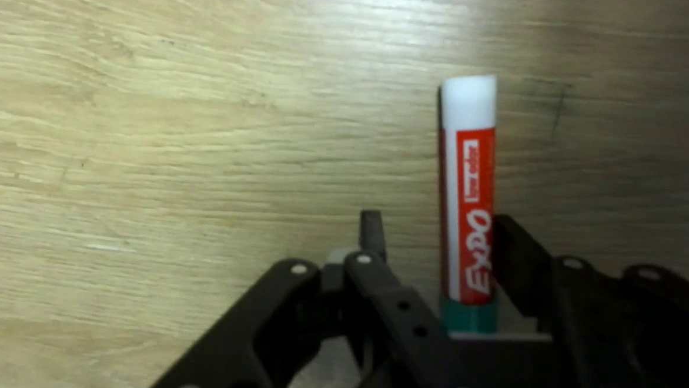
[request] In this image, is pixel (639, 96) over 40 centimeters away from the camera? Write 1 for yes and 0 for no.
[reply] 0
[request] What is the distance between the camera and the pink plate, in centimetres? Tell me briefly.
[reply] I don't see any pink plate in this image.
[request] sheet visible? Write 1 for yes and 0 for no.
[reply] 0
